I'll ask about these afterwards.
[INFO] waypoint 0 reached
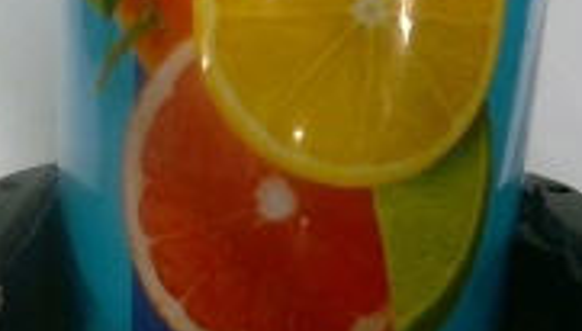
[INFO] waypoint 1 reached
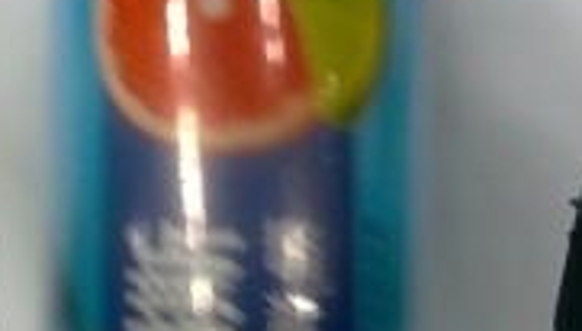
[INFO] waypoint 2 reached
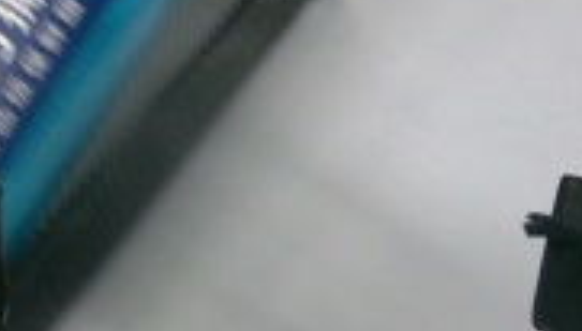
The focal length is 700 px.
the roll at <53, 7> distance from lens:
19.0 centimeters
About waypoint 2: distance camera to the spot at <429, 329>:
24.6 centimeters
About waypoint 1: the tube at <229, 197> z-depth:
8.6 centimeters
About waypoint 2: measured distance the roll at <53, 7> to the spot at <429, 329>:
16.1 centimeters
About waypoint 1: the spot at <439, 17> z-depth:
15.6 centimeters
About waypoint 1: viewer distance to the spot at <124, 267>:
8.4 centimeters
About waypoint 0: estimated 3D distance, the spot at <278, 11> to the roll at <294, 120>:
0.9 centimeters
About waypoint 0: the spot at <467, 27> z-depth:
6.3 centimeters
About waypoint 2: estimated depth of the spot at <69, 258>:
25.8 centimeters
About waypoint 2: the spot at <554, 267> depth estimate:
9.4 centimeters
